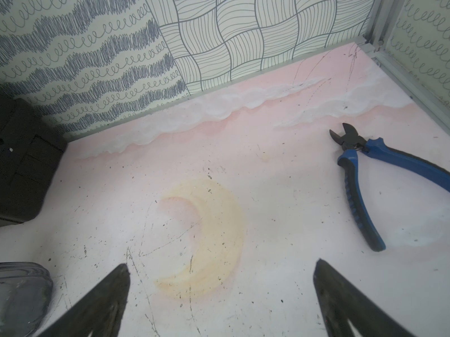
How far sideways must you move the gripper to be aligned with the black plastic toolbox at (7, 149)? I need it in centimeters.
36.7 cm to the left
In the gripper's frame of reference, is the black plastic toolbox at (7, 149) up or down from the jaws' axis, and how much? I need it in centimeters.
3.4 cm down
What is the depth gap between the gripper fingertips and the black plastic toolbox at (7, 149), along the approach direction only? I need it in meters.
0.235 m
